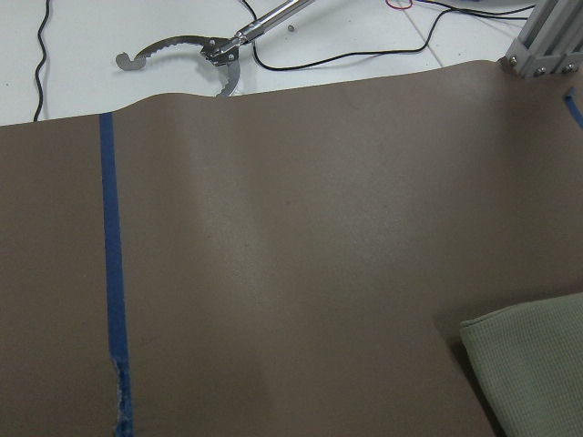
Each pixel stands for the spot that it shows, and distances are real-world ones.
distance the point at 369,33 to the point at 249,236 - 44.1 centimetres
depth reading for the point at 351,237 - 29.3 centimetres
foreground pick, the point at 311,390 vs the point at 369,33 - The point at 311,390
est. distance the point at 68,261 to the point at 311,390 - 17.1 centimetres
